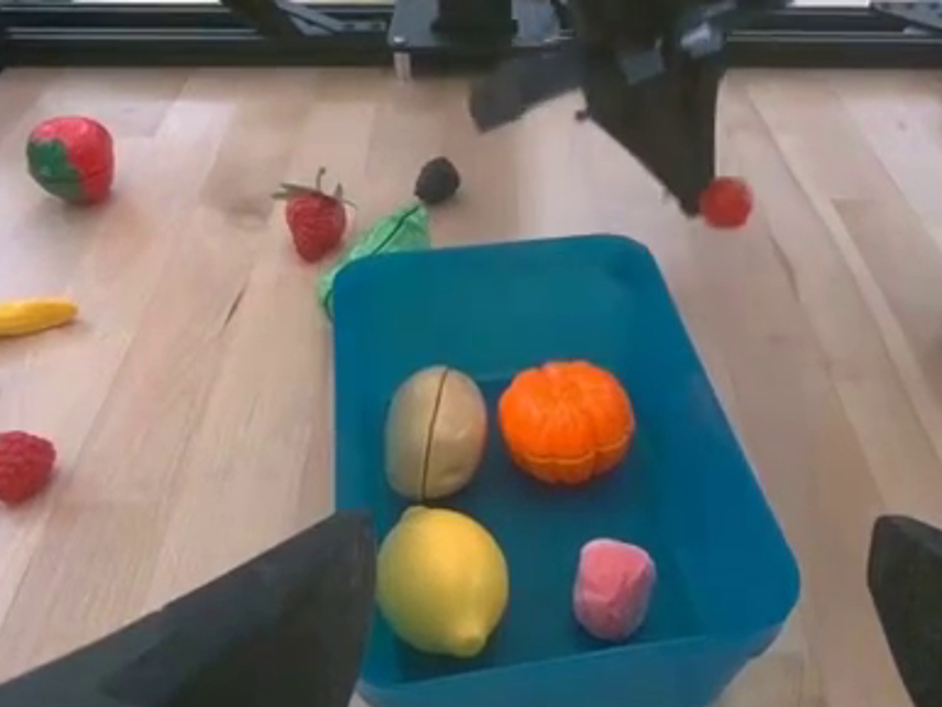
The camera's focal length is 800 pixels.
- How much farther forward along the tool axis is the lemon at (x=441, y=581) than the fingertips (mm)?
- ~121 mm
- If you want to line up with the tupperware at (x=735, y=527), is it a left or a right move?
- right
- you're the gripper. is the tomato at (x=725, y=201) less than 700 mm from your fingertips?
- yes
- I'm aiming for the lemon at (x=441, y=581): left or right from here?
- left
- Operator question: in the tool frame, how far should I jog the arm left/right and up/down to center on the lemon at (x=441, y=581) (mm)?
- left by 43 mm and down by 73 mm
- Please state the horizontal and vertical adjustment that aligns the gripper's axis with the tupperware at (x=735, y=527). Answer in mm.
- right by 51 mm and down by 62 mm
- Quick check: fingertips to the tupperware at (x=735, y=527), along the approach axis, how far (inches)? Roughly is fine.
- ~5 in
